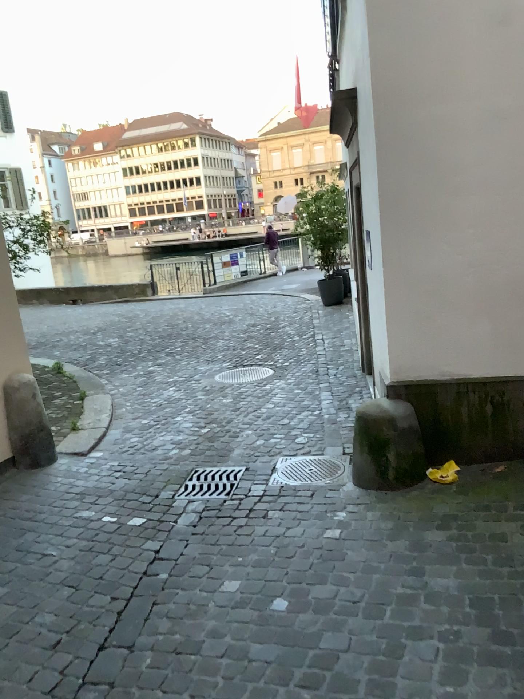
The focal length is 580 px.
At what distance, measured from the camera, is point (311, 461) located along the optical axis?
417 centimetres

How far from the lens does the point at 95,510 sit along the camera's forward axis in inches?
140

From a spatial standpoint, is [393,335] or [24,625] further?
[393,335]

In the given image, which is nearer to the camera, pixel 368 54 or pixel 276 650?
pixel 276 650

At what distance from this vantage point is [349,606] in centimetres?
233

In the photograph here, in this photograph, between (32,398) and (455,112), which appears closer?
(455,112)

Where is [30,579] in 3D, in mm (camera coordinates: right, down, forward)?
(-1119, 1148, 2816)

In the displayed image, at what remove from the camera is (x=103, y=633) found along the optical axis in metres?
2.39

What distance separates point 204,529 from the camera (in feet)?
10.6

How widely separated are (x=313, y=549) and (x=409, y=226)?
6.15 ft

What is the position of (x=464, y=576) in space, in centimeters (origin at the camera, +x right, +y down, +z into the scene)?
(85, 97, 242)

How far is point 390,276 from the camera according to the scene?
346 centimetres

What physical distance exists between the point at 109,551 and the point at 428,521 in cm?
166

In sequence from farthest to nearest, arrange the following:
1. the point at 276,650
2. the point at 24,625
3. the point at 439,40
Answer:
1. the point at 439,40
2. the point at 24,625
3. the point at 276,650

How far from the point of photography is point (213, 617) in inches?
94.4

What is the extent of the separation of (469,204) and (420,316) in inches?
27.4

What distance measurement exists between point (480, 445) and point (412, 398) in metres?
0.49

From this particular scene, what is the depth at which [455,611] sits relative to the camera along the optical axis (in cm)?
220

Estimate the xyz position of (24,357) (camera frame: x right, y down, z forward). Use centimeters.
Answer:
(-179, 12, 441)

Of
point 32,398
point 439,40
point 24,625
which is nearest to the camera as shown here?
point 24,625

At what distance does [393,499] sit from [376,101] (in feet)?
7.37

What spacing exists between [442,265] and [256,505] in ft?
5.91

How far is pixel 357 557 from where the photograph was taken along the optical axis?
8.86 ft
